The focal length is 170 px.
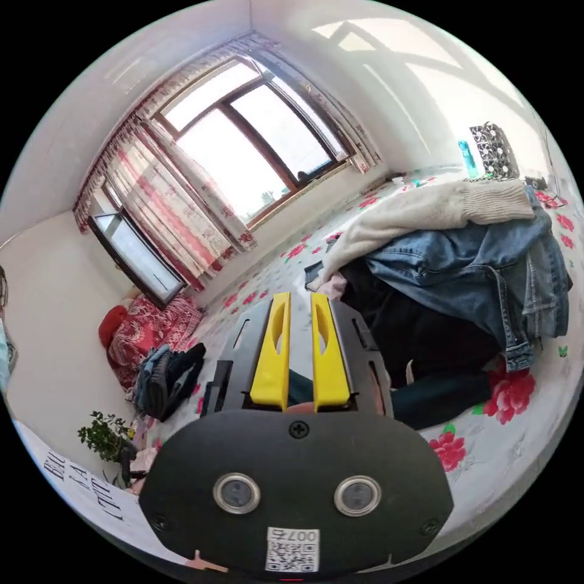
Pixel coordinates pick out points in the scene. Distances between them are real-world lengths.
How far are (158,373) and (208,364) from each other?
1.288ft

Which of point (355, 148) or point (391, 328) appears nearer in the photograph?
point (391, 328)

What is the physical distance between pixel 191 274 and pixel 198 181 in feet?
4.044

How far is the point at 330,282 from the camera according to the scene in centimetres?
67.7

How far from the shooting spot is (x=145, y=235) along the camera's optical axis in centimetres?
175.5

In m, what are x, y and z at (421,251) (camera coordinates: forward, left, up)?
(0.290, -0.276, 0.094)

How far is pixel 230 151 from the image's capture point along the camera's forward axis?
1646 millimetres

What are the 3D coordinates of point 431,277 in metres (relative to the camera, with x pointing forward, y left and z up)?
(0.283, -0.294, 0.040)

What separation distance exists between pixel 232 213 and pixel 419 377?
2.191m

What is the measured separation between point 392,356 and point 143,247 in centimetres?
300.6

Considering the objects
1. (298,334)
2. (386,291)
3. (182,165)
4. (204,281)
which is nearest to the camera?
(386,291)

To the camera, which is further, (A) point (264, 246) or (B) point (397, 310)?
(A) point (264, 246)

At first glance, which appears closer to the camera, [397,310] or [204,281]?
[397,310]

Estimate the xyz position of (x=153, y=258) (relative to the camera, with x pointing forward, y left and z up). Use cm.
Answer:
(203.8, 205.5, 57.3)

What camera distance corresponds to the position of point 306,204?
80.95 inches

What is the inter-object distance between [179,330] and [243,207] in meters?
1.808

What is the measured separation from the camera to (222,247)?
6.799ft

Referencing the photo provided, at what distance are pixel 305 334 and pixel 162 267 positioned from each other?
2.511 m

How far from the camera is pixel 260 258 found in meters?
2.341

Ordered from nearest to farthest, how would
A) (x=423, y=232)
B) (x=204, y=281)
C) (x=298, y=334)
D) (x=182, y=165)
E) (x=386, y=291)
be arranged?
1. (x=423, y=232)
2. (x=386, y=291)
3. (x=298, y=334)
4. (x=182, y=165)
5. (x=204, y=281)

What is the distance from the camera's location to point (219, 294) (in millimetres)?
2512

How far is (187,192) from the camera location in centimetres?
161.2

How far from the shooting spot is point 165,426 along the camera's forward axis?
2.756ft
